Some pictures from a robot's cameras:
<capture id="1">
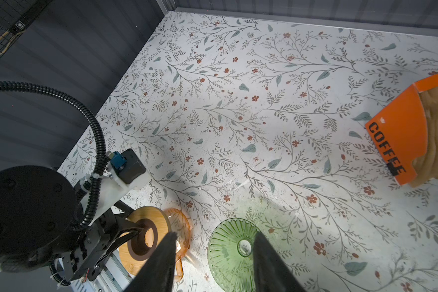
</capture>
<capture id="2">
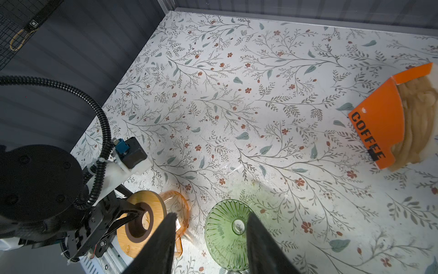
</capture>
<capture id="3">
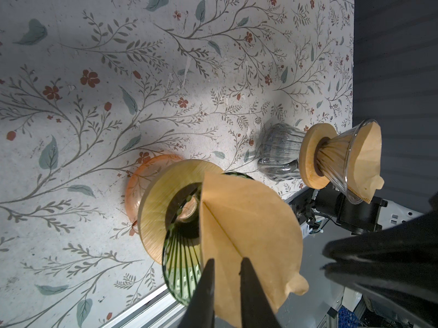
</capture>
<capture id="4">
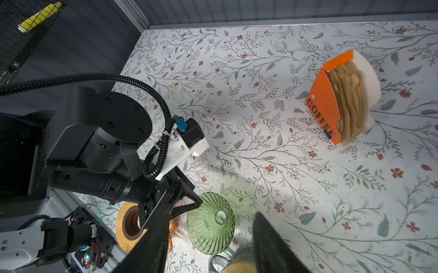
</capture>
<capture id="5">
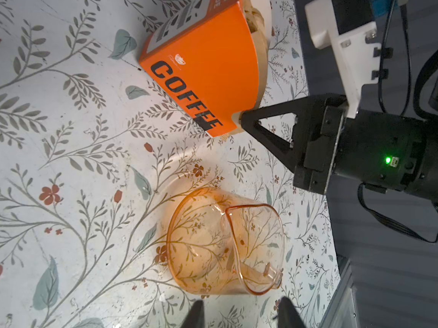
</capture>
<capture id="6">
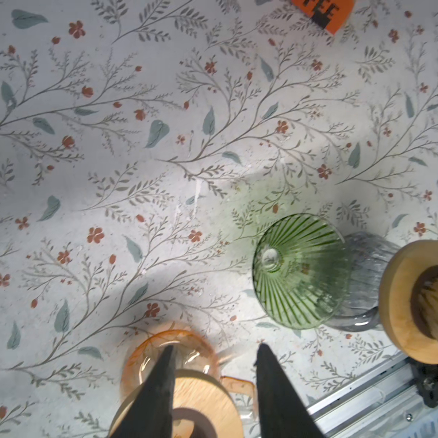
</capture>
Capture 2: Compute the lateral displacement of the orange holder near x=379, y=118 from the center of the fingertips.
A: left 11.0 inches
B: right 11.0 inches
B
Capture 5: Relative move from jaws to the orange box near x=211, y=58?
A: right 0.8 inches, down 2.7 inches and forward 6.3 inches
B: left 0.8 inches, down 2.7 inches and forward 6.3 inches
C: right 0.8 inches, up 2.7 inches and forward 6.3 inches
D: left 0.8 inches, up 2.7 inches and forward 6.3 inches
D
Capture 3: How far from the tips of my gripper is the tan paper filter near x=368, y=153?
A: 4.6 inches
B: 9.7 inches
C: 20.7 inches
B
